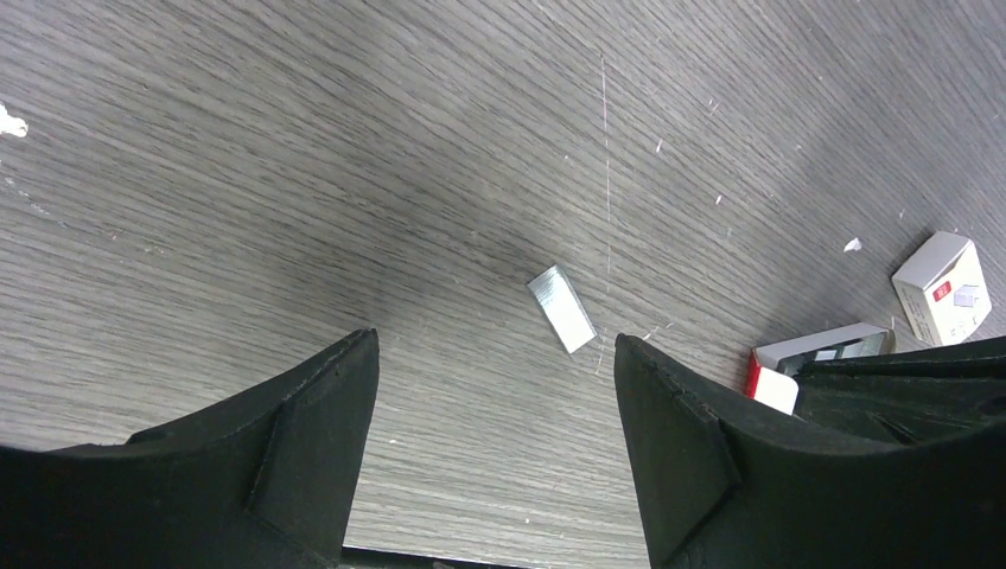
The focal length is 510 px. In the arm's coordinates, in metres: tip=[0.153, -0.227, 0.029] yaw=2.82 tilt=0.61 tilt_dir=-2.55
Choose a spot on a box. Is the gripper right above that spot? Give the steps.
Box: pixel (937, 279)
Spot straight below the gripper: (471, 322)
Error right in the image ≈ 0.206 m
Error up in the image ≈ -0.008 m (as if seen from straight overhead; perspective puts the point's pixel above the landing spot)
Image right, in the arm's axes = (cos(yaw), sin(yaw)) = (cos(2.82), sin(2.82)) = (-0.949, 0.316)
Image up, in the arm's axes = (-sin(yaw), cos(yaw)) = (-0.316, -0.949)
Move = error right × image right + error up × image up = 0.206 × (-0.949, 0.316) + (-0.008) × (-0.316, -0.949) = (-0.193, 0.073) m
Goal = tip + move = (0.153, -0.227) + (-0.193, 0.073) = (-0.040, -0.154) m
Length of the move = √((-0.193)² + 0.073²) = 0.206 m
Lined up (within 0.02 m)? 0.206 ≥ 0.02, so no
